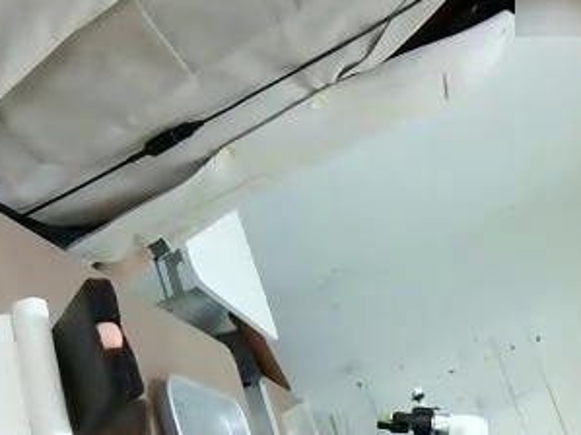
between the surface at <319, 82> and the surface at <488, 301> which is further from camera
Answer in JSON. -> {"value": "surface at <488, 301>"}
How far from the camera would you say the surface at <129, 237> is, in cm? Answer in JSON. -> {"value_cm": 83.4}
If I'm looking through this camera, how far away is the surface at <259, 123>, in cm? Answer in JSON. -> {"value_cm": 77.2}
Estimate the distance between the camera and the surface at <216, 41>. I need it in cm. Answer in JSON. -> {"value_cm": 68.7}
